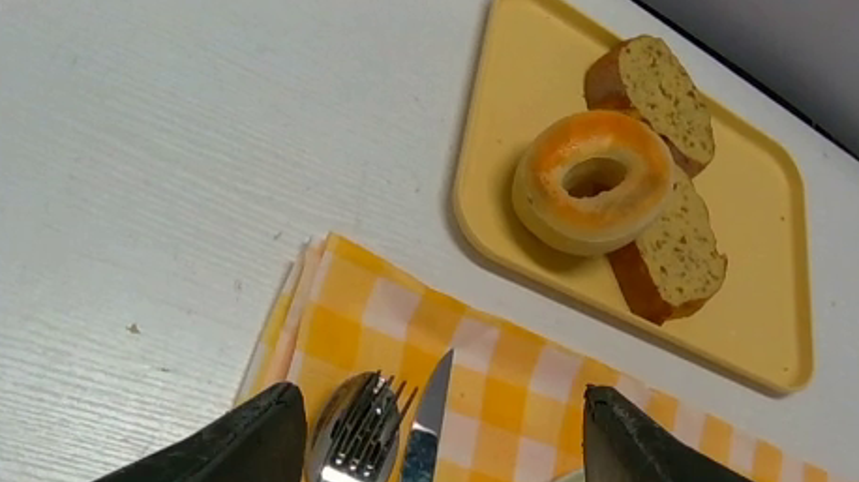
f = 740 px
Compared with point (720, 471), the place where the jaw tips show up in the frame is higher.
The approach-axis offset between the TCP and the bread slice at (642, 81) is 0.366 metres.
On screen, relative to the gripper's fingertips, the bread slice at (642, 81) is higher.
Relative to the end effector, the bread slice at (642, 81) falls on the right.
